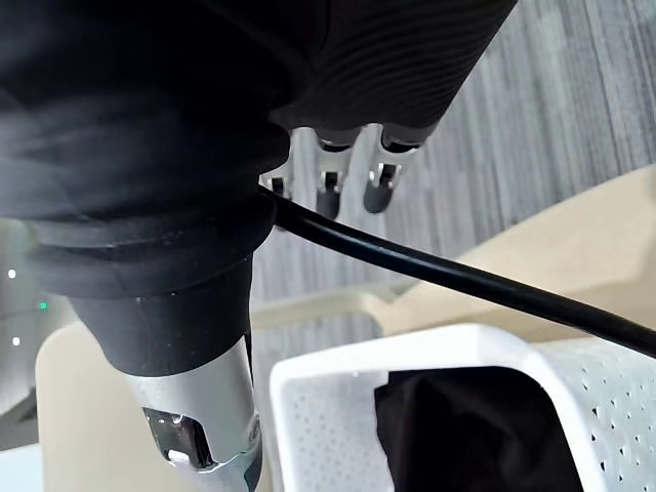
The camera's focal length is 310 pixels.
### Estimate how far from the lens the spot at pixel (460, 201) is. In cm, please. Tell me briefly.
Looks like 68.9 cm.

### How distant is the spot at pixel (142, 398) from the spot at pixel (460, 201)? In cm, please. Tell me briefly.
About 73.3 cm, straight-line.

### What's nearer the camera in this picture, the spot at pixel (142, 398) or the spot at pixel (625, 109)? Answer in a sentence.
Pretty sure it's the spot at pixel (142, 398).

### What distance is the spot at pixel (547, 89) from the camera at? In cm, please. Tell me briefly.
Maybe 53.5 cm.

